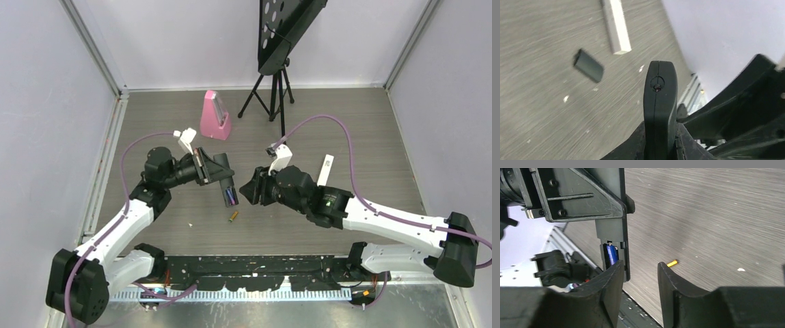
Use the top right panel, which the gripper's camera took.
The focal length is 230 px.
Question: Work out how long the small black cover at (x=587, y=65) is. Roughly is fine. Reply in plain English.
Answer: Based on the photo, the length of the small black cover at (x=587, y=65) is estimated at 6 cm.

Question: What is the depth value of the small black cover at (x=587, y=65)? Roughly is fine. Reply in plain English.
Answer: The distance from the camera to the small black cover at (x=587, y=65) is 38 cm.

